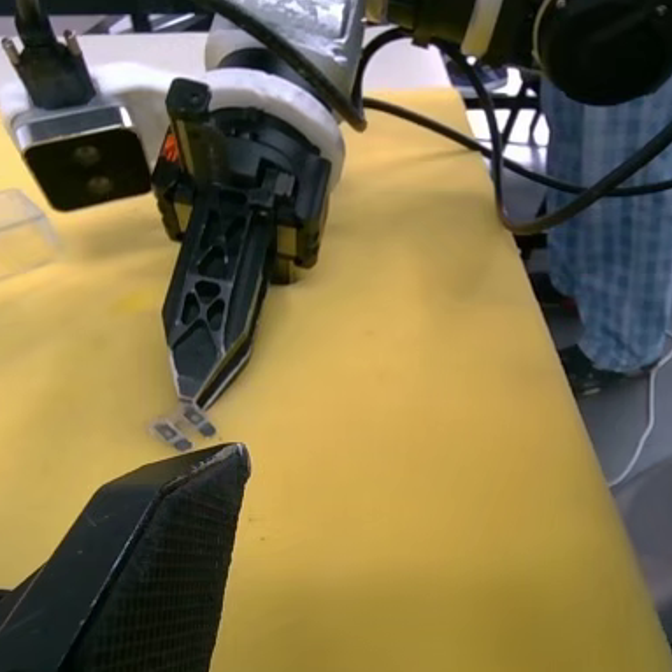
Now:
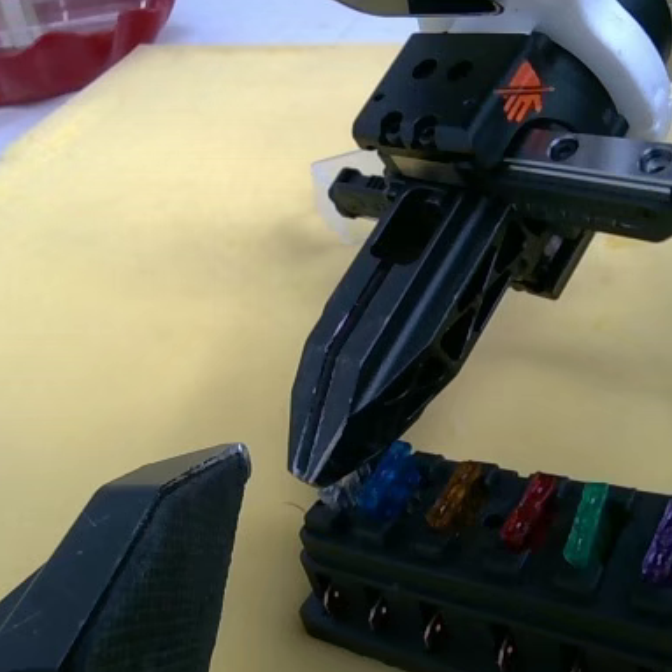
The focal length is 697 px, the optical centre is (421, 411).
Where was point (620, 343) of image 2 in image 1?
[106, 429]
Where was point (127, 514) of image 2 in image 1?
on the gripper
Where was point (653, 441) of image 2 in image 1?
hidden
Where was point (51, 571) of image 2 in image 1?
on the gripper
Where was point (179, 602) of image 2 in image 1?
on the gripper
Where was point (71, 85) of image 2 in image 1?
out of view
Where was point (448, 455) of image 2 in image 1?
out of view
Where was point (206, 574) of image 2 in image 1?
on the gripper
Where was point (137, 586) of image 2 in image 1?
on the gripper
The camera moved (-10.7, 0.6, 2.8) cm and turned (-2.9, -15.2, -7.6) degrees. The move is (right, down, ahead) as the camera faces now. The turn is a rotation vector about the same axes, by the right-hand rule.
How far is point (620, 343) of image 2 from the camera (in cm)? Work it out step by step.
Match in image 1: (106, 429)
Lens distortion: small
With the camera's turn undone = (106, 429) rotated by (2.9, 15.2, 7.6) degrees = (311, 367)
Shift in x = 311 − 620 = -309 px
Pixels from centre = 311 − 421 = -110 px
Depth = (focal length × move right − pixels from centre × move ahead) / shift = (697 × (-10.7) − (-110) × 2.8) / (-309) = (-7457.9 − (-308)) / (-309) = -7149.9 / (-309) = 23.1 cm
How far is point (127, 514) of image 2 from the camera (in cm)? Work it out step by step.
Match in image 1: it moves with the camera, so can't triangulate
Estimated depth ≈ 7.1 cm
